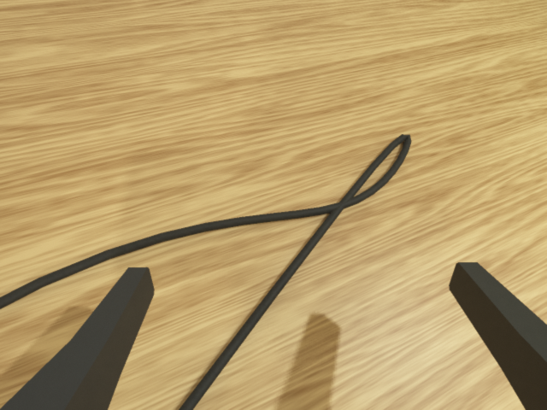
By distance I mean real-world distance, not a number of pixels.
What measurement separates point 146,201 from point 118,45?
134mm

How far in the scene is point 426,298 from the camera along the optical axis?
0.547ft

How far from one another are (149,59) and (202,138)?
82mm

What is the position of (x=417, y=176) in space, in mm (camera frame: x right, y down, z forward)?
(93, -19, 208)

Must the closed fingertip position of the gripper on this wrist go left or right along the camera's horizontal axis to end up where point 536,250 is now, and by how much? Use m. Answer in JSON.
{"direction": "right", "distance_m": 0.147}

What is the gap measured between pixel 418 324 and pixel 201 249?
0.375ft

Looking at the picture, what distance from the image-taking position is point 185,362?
13.7cm

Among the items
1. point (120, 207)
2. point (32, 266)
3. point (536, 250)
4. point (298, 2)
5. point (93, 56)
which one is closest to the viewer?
point (32, 266)

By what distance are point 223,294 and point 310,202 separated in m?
0.072

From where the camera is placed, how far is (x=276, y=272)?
0.534 ft

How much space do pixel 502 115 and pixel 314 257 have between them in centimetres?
20.4

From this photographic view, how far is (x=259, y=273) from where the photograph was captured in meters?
0.161

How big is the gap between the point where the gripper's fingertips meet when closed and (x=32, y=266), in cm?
12.6

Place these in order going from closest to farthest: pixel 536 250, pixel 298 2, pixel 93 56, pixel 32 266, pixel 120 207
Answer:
pixel 32 266 → pixel 120 207 → pixel 536 250 → pixel 93 56 → pixel 298 2

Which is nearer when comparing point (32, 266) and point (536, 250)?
point (32, 266)

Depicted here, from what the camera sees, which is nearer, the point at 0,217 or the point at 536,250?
the point at 0,217

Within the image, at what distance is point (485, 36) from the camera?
0.311 meters

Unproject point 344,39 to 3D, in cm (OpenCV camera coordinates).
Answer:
(6.1, -14.1, 27.5)

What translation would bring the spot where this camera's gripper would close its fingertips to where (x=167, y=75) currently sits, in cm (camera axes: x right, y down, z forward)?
(-8.3, -11.5, 11.1)

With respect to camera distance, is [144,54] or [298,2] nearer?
[144,54]

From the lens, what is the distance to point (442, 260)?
7.07 inches

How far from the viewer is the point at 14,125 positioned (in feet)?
0.606

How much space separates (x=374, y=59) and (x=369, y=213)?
0.150 m

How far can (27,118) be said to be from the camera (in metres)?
0.188

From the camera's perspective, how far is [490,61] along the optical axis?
0.290 m

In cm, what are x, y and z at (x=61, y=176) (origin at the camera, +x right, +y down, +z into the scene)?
(-11.4, -1.5, 17.3)
